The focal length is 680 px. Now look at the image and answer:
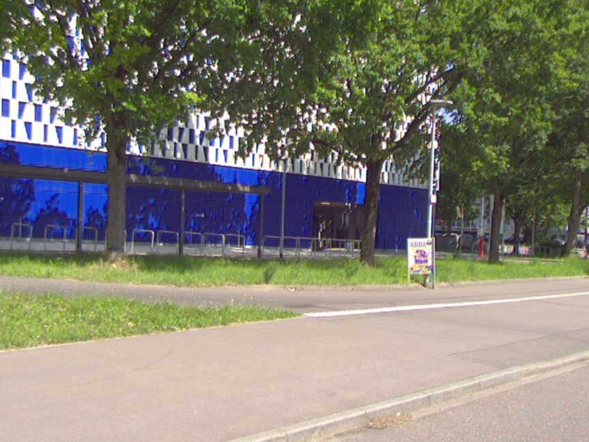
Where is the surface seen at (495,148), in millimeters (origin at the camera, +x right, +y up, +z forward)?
(8316, 2864, 28855)

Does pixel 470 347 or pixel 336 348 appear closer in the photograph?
pixel 336 348

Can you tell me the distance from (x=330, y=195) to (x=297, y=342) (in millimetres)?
35441

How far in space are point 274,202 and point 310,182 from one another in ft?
11.8

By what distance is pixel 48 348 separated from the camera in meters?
6.94

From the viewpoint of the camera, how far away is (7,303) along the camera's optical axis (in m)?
8.64

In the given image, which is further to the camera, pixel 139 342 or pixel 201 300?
pixel 201 300

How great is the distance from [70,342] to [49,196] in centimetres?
2241

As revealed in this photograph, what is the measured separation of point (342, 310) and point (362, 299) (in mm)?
2080

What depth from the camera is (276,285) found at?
14.1 m

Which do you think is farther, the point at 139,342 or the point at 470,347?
the point at 470,347

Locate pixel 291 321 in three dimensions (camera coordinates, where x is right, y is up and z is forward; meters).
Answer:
(-0.05, -1.41, 9.75)

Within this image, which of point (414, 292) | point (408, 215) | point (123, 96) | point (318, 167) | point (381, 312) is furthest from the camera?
point (408, 215)

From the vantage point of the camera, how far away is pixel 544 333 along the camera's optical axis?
1048cm

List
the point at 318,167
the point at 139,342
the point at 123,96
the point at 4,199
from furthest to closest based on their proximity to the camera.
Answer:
the point at 318,167, the point at 4,199, the point at 123,96, the point at 139,342

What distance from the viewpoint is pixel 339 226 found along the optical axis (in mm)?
60206

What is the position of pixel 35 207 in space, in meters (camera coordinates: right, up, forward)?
(-10.83, 0.56, 27.66)

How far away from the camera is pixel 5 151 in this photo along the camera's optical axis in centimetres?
2659

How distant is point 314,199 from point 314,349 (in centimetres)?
3450

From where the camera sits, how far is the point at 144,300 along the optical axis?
9724 millimetres

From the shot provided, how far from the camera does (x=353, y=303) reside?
40.8ft

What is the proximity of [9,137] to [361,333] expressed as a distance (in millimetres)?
21894

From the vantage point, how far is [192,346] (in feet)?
24.9
